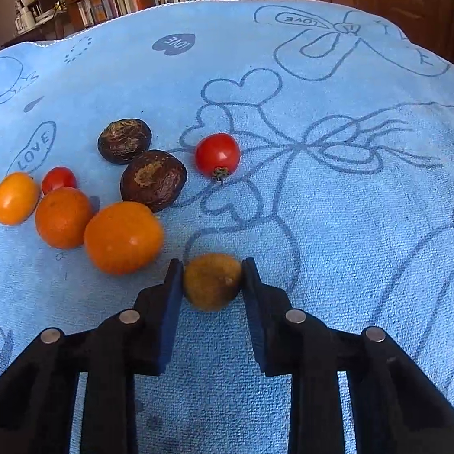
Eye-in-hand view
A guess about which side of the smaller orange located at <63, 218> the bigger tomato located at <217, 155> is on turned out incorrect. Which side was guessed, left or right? left
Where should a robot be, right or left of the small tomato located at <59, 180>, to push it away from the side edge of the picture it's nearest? left
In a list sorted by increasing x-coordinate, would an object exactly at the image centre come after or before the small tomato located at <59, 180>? after
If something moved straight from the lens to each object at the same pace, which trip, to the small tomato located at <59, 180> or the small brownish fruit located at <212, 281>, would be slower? the small tomato
